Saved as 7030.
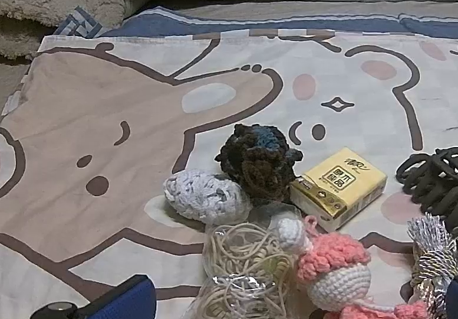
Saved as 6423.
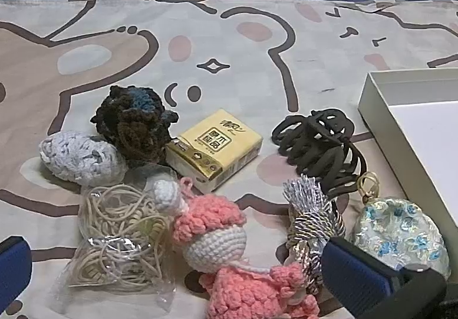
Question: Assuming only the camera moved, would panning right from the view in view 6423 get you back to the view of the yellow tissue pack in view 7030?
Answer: No

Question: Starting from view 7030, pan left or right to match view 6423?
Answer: Right

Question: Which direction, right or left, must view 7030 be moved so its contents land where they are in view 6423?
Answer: Left

